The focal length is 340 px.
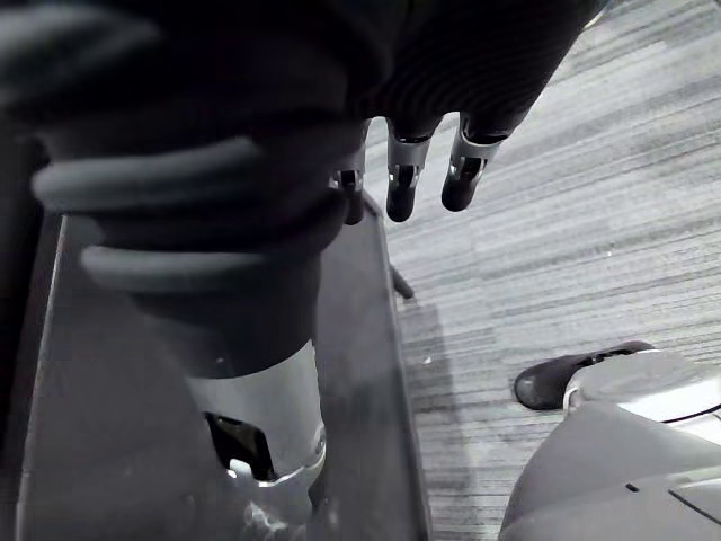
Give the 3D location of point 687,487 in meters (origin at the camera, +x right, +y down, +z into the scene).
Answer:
(0.092, 0.056, 0.091)

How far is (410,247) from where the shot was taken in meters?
0.699

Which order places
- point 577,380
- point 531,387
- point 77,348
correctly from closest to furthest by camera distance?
point 77,348 → point 577,380 → point 531,387

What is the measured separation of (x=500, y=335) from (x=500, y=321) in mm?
23

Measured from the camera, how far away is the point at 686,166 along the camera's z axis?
20.14 inches

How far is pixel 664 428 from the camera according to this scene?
0.407 ft

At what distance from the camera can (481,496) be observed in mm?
530

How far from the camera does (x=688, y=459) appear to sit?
102 mm

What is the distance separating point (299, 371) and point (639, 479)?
110 mm

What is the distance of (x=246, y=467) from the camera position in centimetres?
7.5

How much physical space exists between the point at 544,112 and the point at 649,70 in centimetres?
16.5

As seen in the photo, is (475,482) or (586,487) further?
(475,482)

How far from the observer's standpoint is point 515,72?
63 mm

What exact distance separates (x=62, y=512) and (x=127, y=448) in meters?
0.023

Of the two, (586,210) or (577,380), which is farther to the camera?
(586,210)

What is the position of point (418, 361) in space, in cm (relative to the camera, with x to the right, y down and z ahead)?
(12.3, 14.4, 63.1)

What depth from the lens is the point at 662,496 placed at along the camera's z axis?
3.53 inches

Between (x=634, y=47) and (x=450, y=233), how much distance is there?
44.5 cm

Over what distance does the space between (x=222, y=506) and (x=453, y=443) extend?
1.700 feet

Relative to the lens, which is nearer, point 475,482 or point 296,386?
point 296,386

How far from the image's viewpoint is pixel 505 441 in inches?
21.03

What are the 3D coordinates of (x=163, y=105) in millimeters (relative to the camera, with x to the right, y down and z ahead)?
(-20, -19, 37)

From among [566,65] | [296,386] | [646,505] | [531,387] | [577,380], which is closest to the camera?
[296,386]
